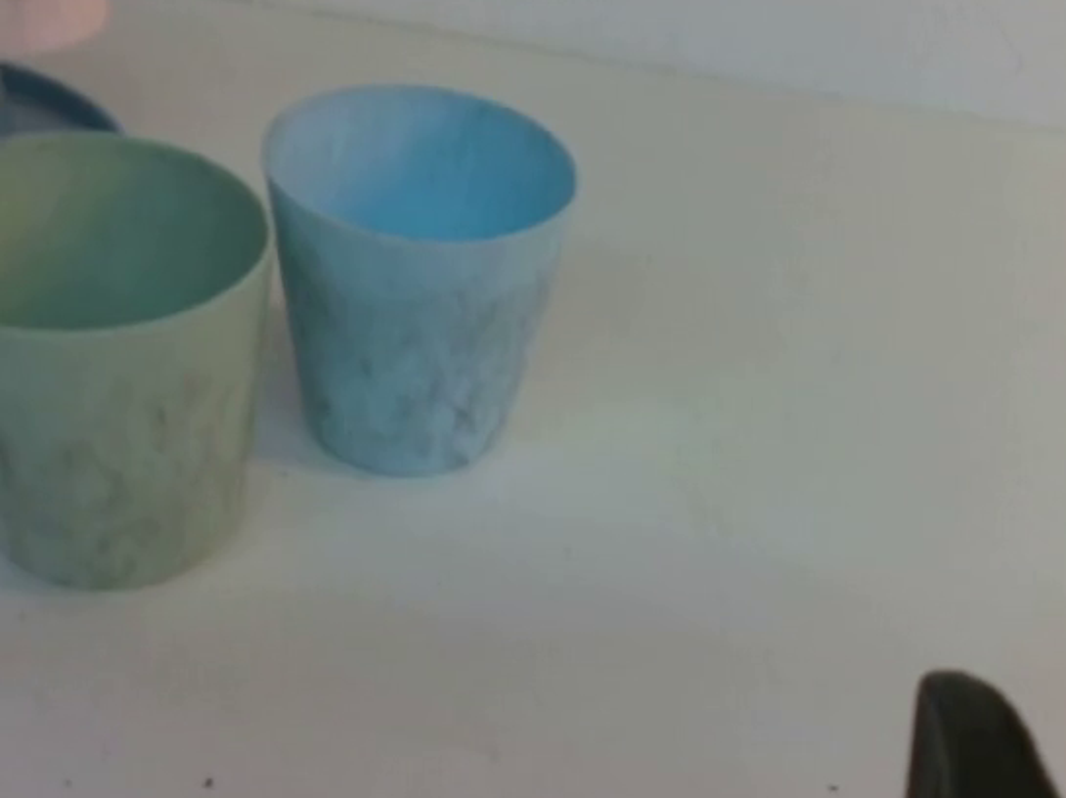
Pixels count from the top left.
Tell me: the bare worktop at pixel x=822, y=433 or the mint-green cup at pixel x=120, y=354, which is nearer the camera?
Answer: The mint-green cup
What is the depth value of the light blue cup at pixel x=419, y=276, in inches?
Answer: Roughly 11.4 inches
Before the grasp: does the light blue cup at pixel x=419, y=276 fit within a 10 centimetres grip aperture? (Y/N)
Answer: Y
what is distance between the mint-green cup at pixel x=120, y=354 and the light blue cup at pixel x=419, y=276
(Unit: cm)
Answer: Roughly 7.3 centimetres
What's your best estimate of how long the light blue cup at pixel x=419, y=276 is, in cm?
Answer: Roughly 10.9 centimetres
